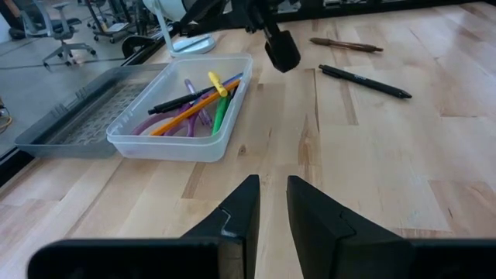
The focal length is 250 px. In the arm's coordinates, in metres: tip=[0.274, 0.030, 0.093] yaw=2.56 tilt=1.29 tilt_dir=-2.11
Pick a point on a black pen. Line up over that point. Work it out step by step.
Black pen: at (333, 72)
Spot straight below the gripper: below the image
Offset right in the image ≈ 0.104 m
Offset up in the image ≈ 0.288 m
Image right, in the arm's axes = (cos(yaw), sin(yaw)) = (cos(2.56), sin(2.56)) = (-0.836, 0.549)
Image up, in the arm's axes = (-sin(yaw), cos(yaw)) = (-0.549, -0.836)
Move = offset right * image right + offset up * image up = 0.104 * (-0.836, 0.549) + 0.288 * (-0.549, -0.836) = (-0.245, -0.184) m
New position = tip + move = (0.274, 0.030) + (-0.245, -0.184) = (0.029, -0.154) m
Distance to move = sqrt((-0.245)^2 + (-0.184)^2) = 0.306 m
Lined up already (within 0.02 m)? 0.306 >= 0.02, so no
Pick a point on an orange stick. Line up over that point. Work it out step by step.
Orange stick: at (173, 123)
Spot straight below the gripper: below the image
Offset right in the image ≈ -0.108 m
Offset up in the image ≈ 0.167 m
Image right, in the arm's axes = (cos(yaw), sin(yaw)) = (cos(2.56), sin(2.56)) = (-0.836, 0.549)
Image up, in the arm's axes = (-sin(yaw), cos(yaw)) = (-0.549, -0.836)
Move = offset right * image right + offset up * image up = -0.108 * (-0.836, 0.549) + 0.167 * (-0.549, -0.836) = (-0.001, -0.199) m
New position = tip + move = (0.274, 0.030) + (-0.001, -0.199) = (0.273, -0.169) m
Distance to move = sqrt((-0.001)^2 + (-0.199)^2) = 0.199 m
Lined up already (within 0.02 m)? 0.199 >= 0.02, so no
